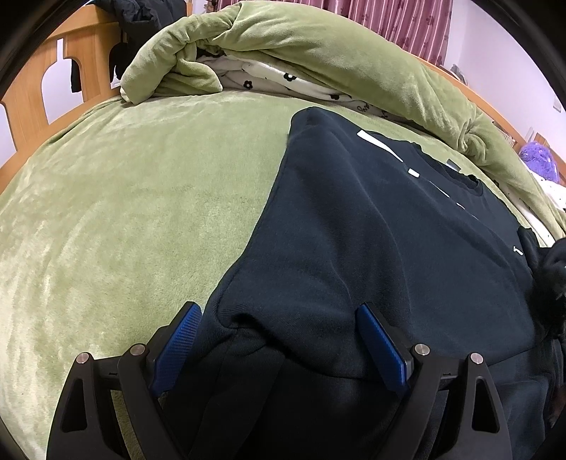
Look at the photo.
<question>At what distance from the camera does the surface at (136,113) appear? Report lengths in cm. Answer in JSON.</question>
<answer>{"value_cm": 31.0}</answer>
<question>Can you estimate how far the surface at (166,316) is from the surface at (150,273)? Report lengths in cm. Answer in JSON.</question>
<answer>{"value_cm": 3.1}</answer>
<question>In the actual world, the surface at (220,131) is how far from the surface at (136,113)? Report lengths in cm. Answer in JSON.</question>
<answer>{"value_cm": 26.1}</answer>
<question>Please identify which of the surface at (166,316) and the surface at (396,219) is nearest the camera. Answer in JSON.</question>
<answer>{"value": "surface at (166,316)"}</answer>
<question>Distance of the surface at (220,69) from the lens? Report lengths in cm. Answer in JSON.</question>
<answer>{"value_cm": 39.7}</answer>
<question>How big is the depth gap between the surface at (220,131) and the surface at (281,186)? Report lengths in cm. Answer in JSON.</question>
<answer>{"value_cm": 9.4}</answer>
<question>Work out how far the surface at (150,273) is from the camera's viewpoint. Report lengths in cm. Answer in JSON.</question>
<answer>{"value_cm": 11.2}</answer>
